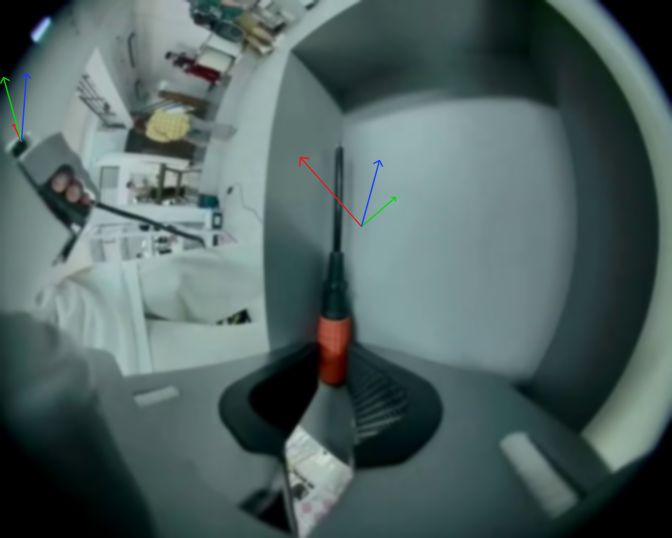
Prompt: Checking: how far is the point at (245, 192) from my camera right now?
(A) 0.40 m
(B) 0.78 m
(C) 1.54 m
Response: (C) 1.54 m

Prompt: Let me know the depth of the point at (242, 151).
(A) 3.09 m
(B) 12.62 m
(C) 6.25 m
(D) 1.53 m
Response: (D) 1.53 m

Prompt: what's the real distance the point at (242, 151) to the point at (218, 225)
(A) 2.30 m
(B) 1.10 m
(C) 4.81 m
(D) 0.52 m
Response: (B) 1.10 m

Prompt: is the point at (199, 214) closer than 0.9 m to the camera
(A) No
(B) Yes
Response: (A) No

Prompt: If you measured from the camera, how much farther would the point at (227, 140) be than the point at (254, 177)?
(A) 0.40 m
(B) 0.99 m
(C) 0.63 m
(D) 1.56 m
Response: (A) 0.40 m

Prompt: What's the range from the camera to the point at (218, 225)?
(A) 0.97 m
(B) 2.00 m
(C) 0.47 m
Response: (B) 2.00 m

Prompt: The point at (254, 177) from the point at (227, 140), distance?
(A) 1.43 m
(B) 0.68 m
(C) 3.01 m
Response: (A) 1.43 m

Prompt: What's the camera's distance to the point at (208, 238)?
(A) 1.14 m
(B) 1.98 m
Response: (B) 1.98 m

